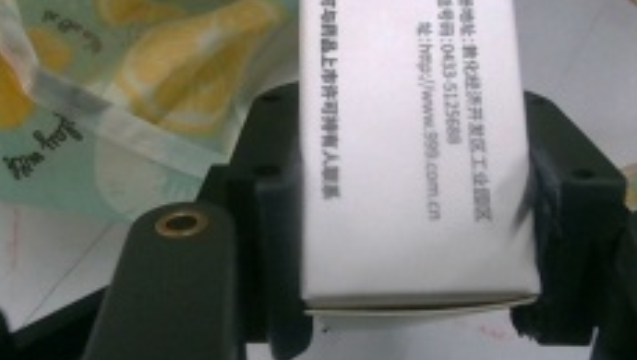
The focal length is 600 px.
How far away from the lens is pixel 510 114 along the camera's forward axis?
0.094 m

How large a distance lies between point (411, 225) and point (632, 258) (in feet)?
0.101

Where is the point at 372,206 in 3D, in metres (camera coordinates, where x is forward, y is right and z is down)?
(0.091, 0.008, 0.004)

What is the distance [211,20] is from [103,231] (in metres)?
0.075

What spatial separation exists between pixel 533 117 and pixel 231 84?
0.115 m

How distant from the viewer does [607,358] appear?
0.265 ft

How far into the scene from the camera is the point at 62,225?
0.177m

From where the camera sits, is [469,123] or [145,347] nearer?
[145,347]

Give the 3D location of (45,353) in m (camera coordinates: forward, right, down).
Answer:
(0.074, -0.033, 0.021)

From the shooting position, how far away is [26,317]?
0.167 m

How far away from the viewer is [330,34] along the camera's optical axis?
3.90 inches

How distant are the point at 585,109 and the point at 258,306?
16.8 cm

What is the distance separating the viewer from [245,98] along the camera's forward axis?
196mm

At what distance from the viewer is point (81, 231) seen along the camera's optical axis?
0.177 metres

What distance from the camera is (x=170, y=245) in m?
0.078

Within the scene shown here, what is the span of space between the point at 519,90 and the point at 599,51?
0.150 metres

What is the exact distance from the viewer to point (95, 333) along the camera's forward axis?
0.063 metres

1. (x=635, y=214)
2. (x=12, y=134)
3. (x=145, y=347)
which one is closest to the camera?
(x=145, y=347)

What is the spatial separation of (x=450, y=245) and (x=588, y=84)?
6.21 inches

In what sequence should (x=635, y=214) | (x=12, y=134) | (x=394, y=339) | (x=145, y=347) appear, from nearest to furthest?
(x=145, y=347) → (x=635, y=214) → (x=12, y=134) → (x=394, y=339)

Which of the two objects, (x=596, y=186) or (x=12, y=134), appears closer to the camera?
(x=596, y=186)

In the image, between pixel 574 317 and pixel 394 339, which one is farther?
pixel 394 339

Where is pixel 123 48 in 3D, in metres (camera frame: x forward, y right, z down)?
(0.194, -0.061, -0.041)
